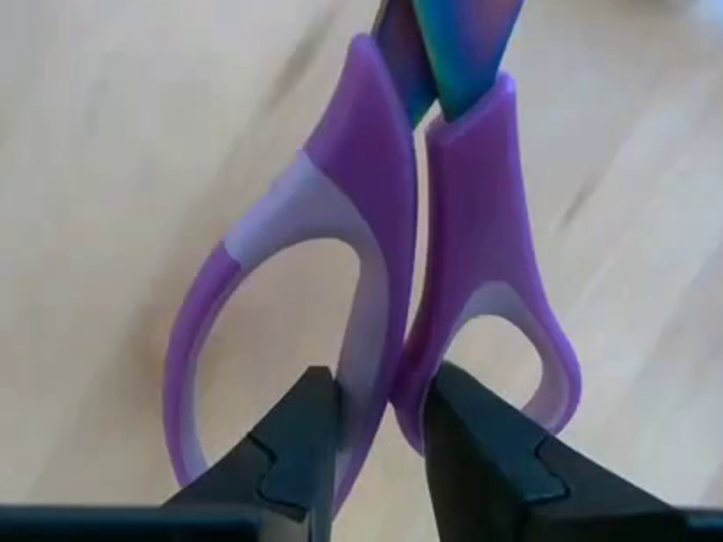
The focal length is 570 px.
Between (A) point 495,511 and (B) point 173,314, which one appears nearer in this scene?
(A) point 495,511

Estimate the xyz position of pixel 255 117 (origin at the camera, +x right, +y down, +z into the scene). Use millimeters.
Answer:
(-28, -40, 146)

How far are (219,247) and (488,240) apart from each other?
43 millimetres

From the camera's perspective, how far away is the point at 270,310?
0.15 m

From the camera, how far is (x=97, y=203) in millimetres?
136

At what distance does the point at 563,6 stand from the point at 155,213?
12.8 centimetres

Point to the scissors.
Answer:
(410, 266)

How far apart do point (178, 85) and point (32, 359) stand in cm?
7.8

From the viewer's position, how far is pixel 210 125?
0.14m

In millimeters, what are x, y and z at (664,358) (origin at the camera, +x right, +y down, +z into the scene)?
(97, 28, 194)

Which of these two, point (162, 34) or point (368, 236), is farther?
point (162, 34)

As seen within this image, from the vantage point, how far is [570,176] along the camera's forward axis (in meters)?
0.18

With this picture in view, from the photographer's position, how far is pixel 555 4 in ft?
0.56

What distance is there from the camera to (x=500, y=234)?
0.09 meters

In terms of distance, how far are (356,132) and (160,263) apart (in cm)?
8.0

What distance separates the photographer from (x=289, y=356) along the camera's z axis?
155 mm

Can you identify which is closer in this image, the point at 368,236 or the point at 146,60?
the point at 368,236

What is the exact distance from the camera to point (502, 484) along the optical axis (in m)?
0.06
